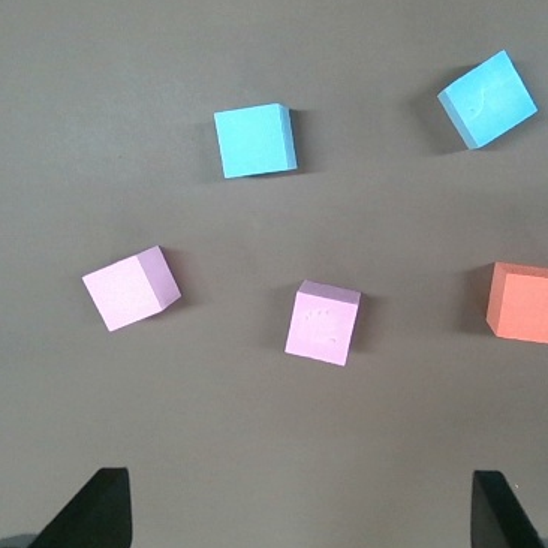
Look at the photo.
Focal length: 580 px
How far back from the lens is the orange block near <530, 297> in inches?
21.0

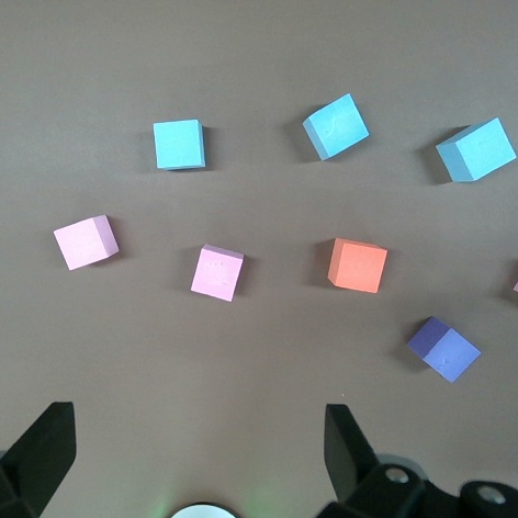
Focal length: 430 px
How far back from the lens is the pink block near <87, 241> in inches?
23.6

